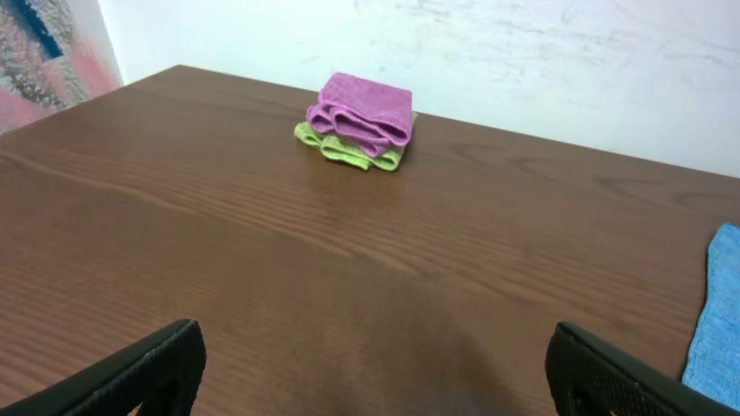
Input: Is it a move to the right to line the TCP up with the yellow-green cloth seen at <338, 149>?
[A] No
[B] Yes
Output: [A]
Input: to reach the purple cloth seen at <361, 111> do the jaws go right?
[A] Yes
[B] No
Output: [B]
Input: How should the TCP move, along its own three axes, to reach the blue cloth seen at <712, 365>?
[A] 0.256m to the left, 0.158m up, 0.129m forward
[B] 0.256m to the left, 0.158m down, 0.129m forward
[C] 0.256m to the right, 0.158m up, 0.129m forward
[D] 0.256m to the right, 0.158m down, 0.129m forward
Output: [D]
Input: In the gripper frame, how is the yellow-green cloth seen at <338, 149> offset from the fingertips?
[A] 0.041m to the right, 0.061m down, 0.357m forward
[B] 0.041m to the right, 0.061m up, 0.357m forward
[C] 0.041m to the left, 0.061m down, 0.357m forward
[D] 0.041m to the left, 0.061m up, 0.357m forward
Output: [C]
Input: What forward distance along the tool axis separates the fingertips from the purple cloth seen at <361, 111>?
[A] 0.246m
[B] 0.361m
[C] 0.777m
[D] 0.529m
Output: [B]
